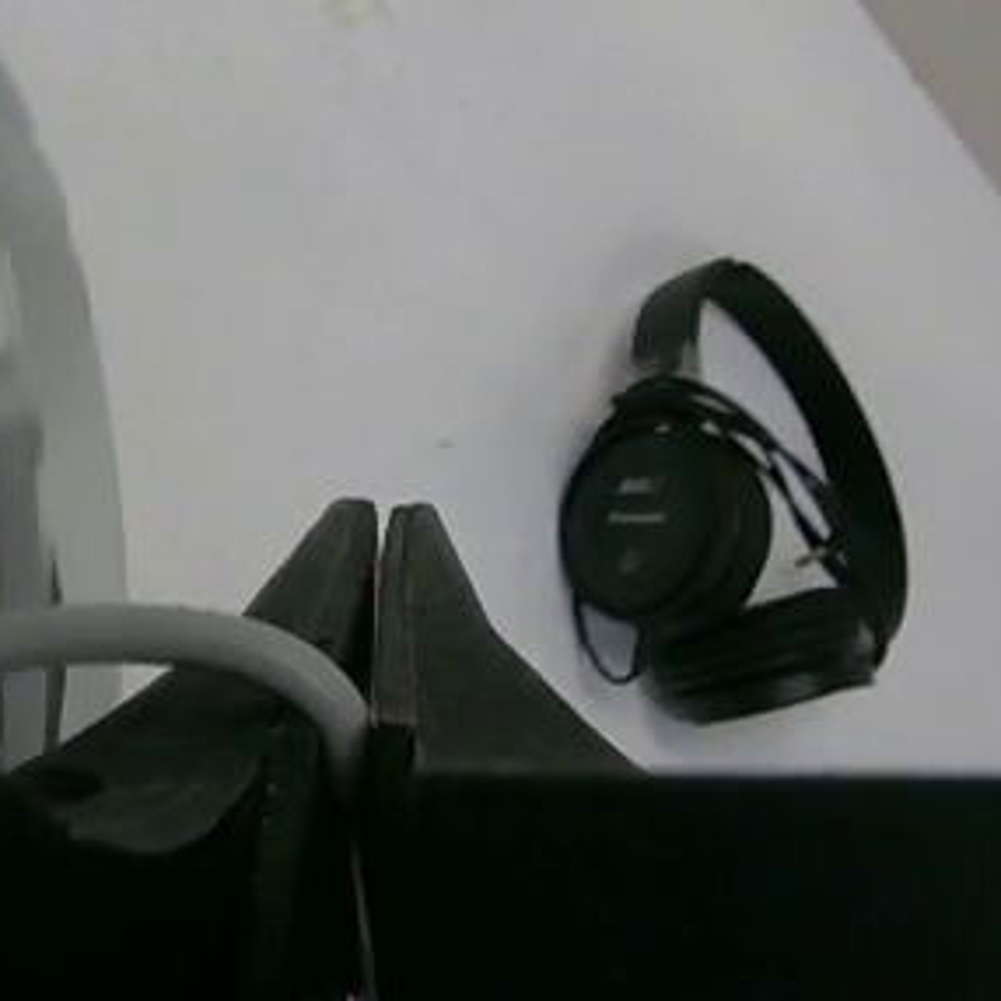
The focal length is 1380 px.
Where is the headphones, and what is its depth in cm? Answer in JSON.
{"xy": [663, 512], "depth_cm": 43.1}
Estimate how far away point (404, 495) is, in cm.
42.9
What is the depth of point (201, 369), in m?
0.396
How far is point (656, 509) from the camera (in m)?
0.434
